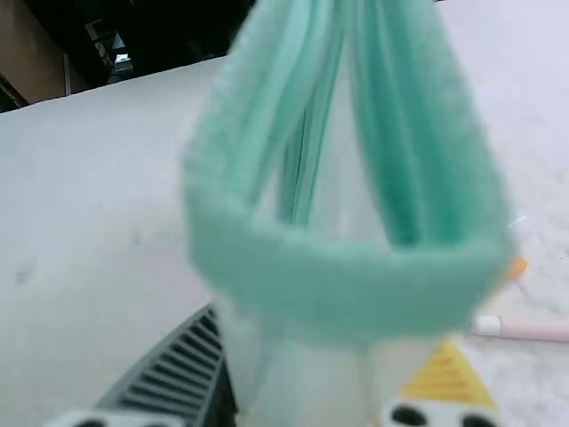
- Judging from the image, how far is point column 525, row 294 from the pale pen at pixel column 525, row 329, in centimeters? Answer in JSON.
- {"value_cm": 2.2}
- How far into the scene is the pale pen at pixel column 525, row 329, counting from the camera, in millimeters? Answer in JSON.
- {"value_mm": 230}
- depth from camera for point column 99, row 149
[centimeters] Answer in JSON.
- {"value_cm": 35.9}
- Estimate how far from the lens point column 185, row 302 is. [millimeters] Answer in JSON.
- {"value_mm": 260}
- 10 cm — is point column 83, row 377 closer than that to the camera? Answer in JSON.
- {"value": false}
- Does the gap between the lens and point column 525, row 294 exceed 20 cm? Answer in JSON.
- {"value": true}
